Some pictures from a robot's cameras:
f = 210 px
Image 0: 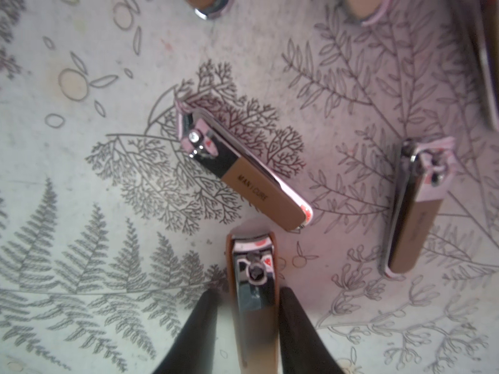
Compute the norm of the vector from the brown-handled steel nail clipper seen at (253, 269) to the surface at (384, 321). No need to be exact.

79 mm

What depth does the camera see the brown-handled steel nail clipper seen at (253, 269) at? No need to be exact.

80 mm

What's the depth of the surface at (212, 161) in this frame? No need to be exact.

65 mm

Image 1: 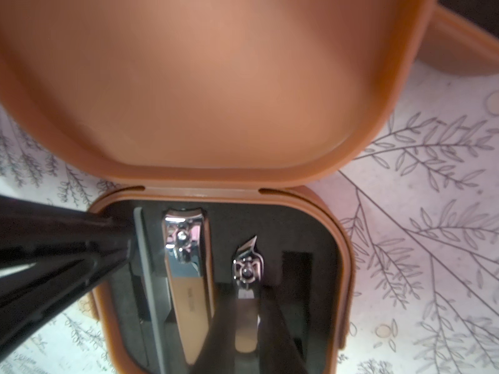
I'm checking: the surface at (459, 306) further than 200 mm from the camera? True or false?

false

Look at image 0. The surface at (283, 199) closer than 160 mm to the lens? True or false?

true

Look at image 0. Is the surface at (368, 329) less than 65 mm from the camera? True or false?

false

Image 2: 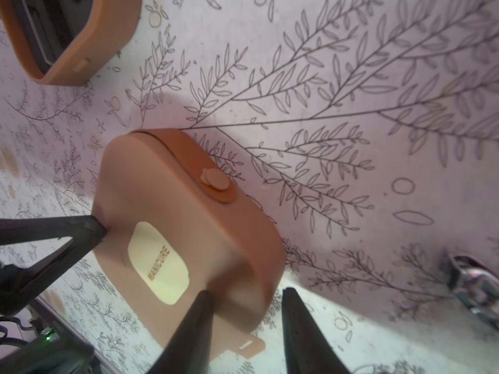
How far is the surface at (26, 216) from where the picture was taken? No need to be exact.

275 mm

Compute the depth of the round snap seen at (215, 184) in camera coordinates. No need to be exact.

90 mm

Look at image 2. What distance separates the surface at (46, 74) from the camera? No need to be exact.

129 mm

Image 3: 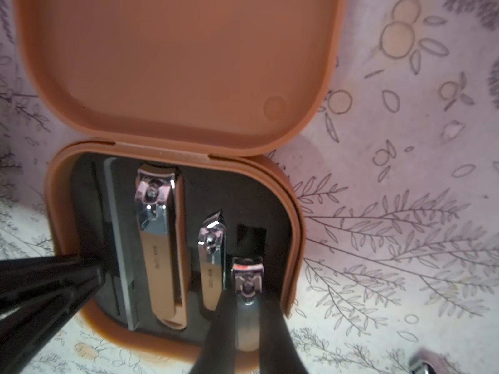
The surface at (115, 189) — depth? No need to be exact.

89 mm

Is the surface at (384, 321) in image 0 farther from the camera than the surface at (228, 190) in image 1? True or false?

true

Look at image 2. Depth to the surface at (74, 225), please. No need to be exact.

116 mm

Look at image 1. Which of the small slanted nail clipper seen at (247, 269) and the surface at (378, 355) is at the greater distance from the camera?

the surface at (378, 355)

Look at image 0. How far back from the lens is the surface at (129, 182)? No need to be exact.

78 mm

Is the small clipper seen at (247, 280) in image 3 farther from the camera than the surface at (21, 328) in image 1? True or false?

true

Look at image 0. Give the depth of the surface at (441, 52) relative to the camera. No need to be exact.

67 mm

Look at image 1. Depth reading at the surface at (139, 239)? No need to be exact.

86 mm

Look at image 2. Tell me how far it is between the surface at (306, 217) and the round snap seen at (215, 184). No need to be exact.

43 mm

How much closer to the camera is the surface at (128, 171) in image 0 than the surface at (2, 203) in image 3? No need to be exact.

42 mm

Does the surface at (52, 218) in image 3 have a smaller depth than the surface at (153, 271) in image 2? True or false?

true

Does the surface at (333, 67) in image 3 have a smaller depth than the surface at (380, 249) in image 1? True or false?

true

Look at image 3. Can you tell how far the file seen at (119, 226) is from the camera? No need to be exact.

95 mm

